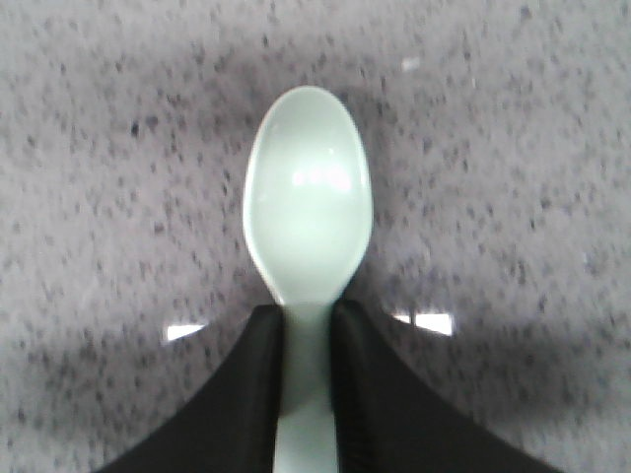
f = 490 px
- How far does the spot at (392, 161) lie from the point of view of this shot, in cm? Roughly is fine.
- 14 centimeters
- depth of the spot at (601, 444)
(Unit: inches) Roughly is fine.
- 5 inches
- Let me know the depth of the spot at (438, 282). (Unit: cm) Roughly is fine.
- 14 centimeters
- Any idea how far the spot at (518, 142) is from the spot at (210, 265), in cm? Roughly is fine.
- 9 centimeters
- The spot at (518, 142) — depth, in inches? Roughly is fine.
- 6 inches
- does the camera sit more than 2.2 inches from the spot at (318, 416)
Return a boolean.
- true
